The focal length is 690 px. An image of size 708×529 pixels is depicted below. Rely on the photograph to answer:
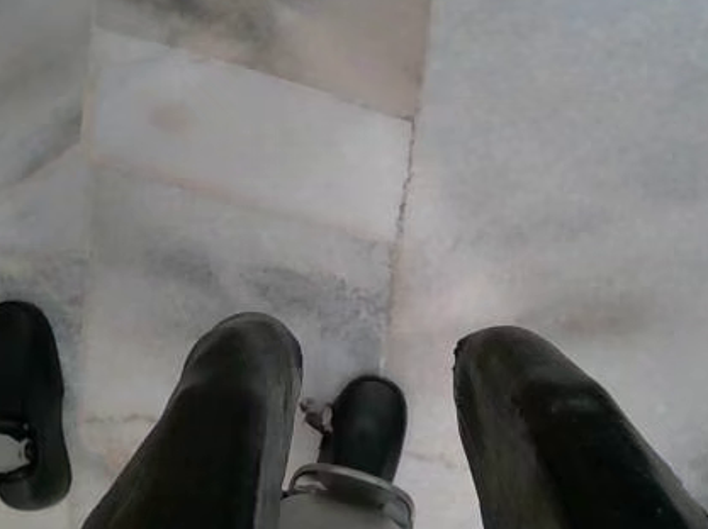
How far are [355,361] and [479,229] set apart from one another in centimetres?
16.7

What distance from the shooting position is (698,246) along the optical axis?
0.630 m

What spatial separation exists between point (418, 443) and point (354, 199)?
0.235 m

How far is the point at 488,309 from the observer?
631mm

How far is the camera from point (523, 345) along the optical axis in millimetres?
89

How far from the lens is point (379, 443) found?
0.589 m

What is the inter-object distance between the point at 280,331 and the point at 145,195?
1.914 ft

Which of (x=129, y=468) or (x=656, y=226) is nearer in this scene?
(x=129, y=468)

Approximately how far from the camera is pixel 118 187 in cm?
64.5

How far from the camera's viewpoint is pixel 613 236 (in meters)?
0.631

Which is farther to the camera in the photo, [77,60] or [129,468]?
[77,60]

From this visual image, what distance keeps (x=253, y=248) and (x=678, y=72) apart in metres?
0.422

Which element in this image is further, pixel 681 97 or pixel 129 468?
pixel 681 97

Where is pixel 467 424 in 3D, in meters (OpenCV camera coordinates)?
(0.017, 0.024, 0.101)

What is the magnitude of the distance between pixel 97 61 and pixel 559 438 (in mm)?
671

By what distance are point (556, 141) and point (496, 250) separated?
113mm

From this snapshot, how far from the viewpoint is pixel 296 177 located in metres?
0.640

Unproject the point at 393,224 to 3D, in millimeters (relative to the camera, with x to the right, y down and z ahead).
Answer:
(35, -36, 635)

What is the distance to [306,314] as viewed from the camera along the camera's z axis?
0.635 meters

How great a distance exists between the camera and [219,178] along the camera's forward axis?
64.2 centimetres

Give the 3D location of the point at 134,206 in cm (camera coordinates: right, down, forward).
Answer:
(-20.5, -5.4, 64.4)
